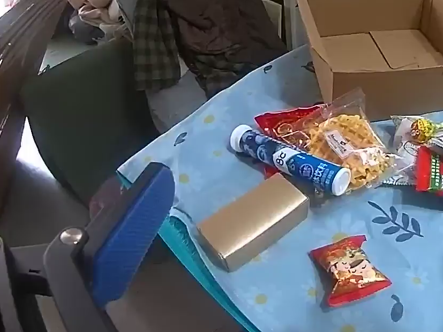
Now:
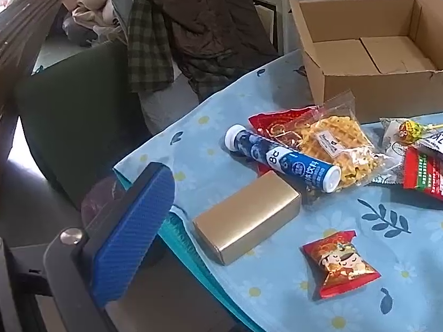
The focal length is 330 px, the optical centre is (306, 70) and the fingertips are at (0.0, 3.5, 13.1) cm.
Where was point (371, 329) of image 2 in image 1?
out of view
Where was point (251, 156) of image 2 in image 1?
[257, 157]
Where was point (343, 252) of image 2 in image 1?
[353, 259]
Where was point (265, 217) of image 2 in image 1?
[272, 221]
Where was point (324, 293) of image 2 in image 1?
[333, 302]
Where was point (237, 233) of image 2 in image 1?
[242, 238]
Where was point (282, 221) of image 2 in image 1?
[289, 225]
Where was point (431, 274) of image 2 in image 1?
out of view
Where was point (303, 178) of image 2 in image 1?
[311, 181]
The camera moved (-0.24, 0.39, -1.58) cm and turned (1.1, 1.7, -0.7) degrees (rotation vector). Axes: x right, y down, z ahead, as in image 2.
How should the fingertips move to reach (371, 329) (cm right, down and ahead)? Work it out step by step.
Match in image 1: out of view, so can't triangulate
Estimated depth ≈ 21.2 cm
Right of the camera ≈ 5.5 cm
Down from the camera ≈ 22.0 cm
Offset = (right, down, depth) - fingertips = (5.5, 22.0, 21.2) - (0.0, 3.5, 13.1) = (5.5, 18.5, 8.1) cm
Between the fingers? no
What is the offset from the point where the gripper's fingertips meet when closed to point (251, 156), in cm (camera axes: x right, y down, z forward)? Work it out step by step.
Match in image 1: (257, 157)
Lens distortion: small
Without the rotation = (257, 157) rotated by (-1.1, -1.7, 0.7) degrees = (246, 164)
Disparity in y = 164 - 156 = 8 px, too small to triangulate
Estimated depth ≈ 35.8 cm
Right of the camera ≈ -6.2 cm
Down from the camera ≈ 9.7 cm
Offset = (right, down, depth) - fingertips = (-6.2, 9.7, 35.8) - (0.0, 3.5, 13.1) = (-6.2, 6.2, 22.7) cm
Between the fingers? no
